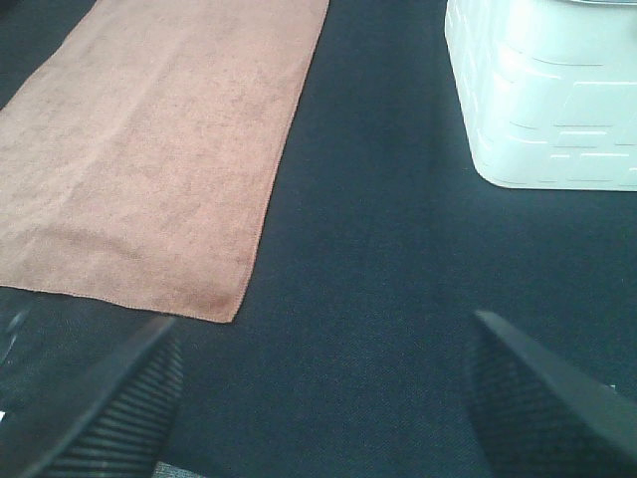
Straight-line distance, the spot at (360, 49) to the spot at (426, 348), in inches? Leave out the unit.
15.1
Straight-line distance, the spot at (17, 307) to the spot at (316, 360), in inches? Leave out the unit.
9.2
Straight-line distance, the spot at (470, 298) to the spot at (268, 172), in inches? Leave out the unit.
8.5
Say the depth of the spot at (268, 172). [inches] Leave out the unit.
18.8
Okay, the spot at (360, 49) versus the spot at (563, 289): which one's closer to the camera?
spot at (563, 289)
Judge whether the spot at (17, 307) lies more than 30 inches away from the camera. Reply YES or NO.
NO.
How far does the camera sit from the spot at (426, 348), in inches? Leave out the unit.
14.4
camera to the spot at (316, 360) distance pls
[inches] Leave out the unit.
14.2
